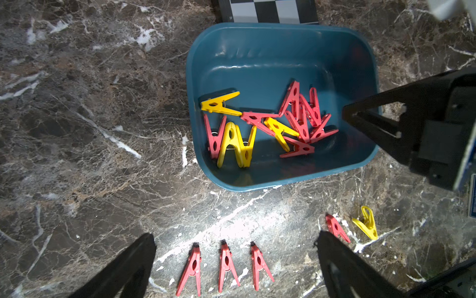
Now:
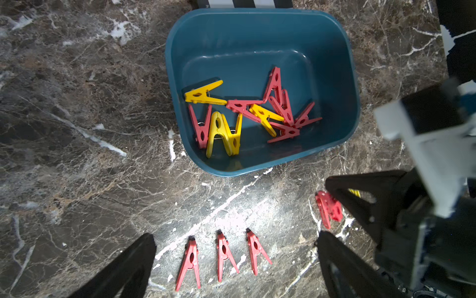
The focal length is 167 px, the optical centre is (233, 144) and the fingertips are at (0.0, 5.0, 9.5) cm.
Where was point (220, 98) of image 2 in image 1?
[235, 109]
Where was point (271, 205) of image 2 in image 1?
[278, 221]
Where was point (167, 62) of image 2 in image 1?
[187, 71]
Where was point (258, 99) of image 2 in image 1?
[273, 112]
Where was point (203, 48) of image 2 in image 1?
[223, 58]
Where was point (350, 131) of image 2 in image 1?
[370, 154]
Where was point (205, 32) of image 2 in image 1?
[227, 44]
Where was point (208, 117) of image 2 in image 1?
[222, 127]
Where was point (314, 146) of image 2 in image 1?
[329, 167]
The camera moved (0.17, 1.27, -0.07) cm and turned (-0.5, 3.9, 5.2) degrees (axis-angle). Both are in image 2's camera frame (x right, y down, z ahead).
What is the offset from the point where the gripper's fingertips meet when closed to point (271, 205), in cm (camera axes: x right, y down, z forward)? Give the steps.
Match in image 1: (278, 221)
Lens distortion: small
With the camera's turn undone = (278, 221) rotated by (0.5, -3.9, -5.2) degrees = (272, 214)
Shift in y = 214 - 205 = 9 px, too small to triangulate
Depth by eye ≈ 26.2 cm
Right of the camera ≈ 6.0 cm
Down from the camera ≈ 9.0 cm
From the fingertips = (right, down, depth) - fingertips = (6.0, 9.0, 26.2) - (0.0, 5.0, 9.5) = (6.0, 4.0, 16.7) cm
Between the fingers? no
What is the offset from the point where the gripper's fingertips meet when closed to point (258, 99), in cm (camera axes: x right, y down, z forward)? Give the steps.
Match in image 1: (273, 112)
Lens distortion: small
With the camera's turn undone = (273, 112) rotated by (0.5, -3.9, -5.2) degrees = (258, 108)
Shift in y = 108 - 99 = 9 px, too small to triangulate
Depth by eye ≈ 25.6 cm
Right of the camera ≈ 3.7 cm
Down from the camera ≈ -6.5 cm
From the fingertips = (right, down, depth) - fingertips = (3.7, -6.5, 25.6) - (0.0, 5.0, 9.5) = (3.7, -11.5, 16.1) cm
Between the fingers? no
